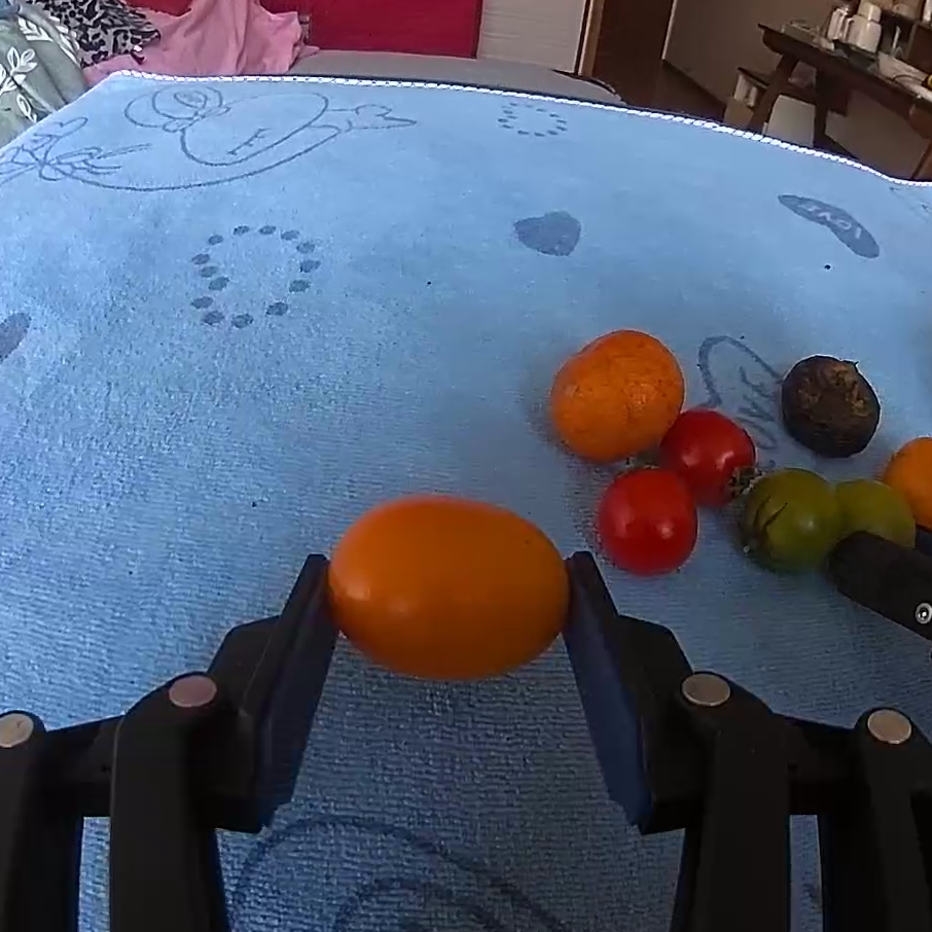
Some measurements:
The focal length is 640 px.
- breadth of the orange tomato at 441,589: 4 cm
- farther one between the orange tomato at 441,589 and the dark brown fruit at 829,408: the dark brown fruit
